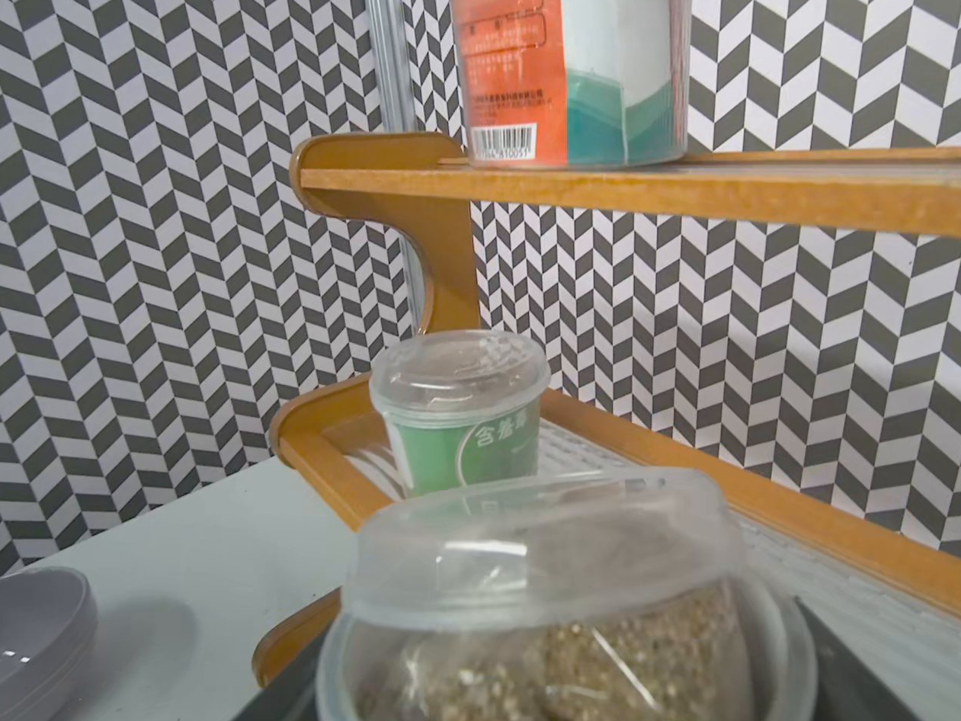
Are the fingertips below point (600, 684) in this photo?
No.
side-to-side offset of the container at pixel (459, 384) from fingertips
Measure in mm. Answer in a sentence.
Seen from the wrist camera, the container at pixel (459, 384) is offset from the fingertips by 30 mm to the left.
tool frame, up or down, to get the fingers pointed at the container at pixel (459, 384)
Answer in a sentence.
In the gripper frame, the vertical direction toward the container at pixel (459, 384) is down.
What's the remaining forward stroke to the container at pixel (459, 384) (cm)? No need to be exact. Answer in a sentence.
Counting only the direction the gripper points, the container at pixel (459, 384) is ahead of the jaw tips by 12 cm.
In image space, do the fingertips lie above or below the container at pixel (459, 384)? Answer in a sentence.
In the photo, the fingertips are below the container at pixel (459, 384).
